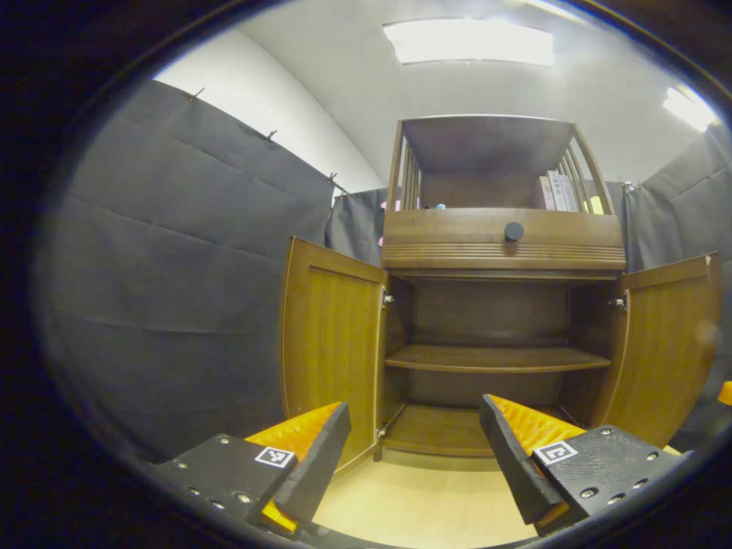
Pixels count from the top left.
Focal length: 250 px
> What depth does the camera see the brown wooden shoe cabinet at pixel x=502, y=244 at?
346 mm
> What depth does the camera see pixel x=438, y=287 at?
672 mm
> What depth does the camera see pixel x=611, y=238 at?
269 mm
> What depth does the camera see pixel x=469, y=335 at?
629 mm
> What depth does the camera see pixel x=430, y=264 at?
381 mm
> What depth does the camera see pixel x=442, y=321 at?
655 mm
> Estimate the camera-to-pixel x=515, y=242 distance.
339 mm
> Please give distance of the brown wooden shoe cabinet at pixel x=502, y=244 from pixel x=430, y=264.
126 mm
